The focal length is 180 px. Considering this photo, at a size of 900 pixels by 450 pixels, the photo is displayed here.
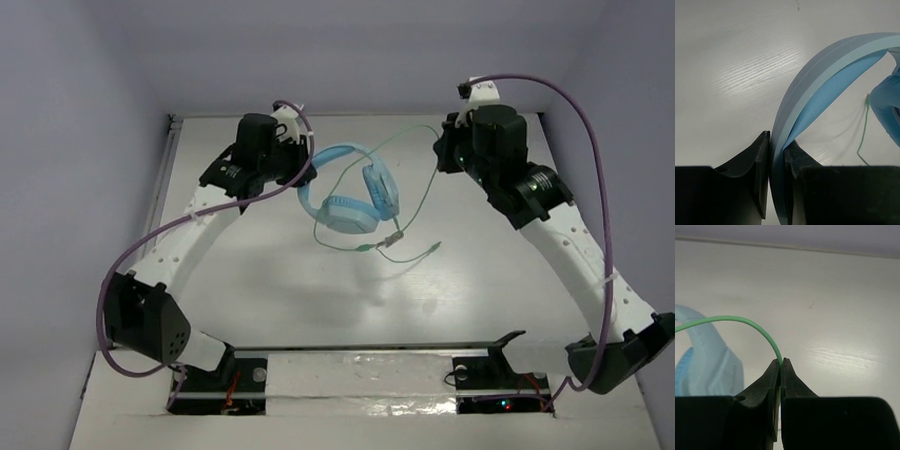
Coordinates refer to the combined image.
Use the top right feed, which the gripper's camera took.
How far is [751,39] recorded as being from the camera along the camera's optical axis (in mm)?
380

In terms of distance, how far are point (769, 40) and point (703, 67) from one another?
0.486 ft

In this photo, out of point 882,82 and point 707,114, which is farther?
point 707,114

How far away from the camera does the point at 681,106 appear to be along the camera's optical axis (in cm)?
32.7

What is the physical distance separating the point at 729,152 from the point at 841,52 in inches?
11.70

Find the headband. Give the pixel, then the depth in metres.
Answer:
(820, 75), 0.107 metres

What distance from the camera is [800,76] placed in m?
0.125

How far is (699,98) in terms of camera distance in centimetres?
33.9

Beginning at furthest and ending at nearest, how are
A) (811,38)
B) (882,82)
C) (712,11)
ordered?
(811,38)
(712,11)
(882,82)

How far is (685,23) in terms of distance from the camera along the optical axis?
1.121 feet

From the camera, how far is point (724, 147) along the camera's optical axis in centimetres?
34.5

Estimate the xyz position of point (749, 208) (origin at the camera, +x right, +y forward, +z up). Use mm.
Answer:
(-14, 65, -34)

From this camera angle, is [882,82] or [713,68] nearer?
[882,82]

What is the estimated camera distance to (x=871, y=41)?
0.361 ft

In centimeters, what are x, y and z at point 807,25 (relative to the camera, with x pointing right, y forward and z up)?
(4.5, 42.4, 20.0)

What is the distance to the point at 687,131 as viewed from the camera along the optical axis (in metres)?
0.327

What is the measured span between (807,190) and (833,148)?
1.332 ft

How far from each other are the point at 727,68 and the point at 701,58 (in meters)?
0.050
